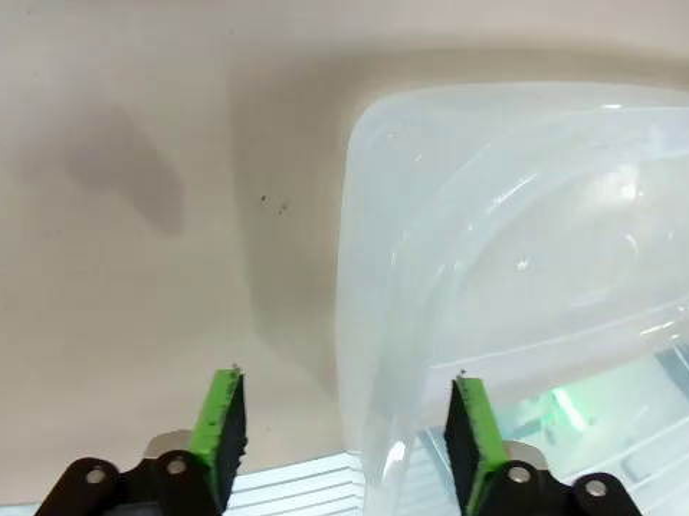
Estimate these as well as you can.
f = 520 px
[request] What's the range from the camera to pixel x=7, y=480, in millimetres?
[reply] Approx. 213 mm
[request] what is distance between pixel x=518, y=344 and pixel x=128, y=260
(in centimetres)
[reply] Approx. 19.9 cm
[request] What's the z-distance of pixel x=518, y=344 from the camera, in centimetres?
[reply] Approx. 26.7 cm
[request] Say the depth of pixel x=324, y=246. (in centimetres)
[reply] Approx. 19.7 cm
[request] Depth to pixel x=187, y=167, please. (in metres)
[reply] Approx. 0.164 m
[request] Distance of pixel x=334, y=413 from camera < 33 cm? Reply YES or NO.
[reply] YES
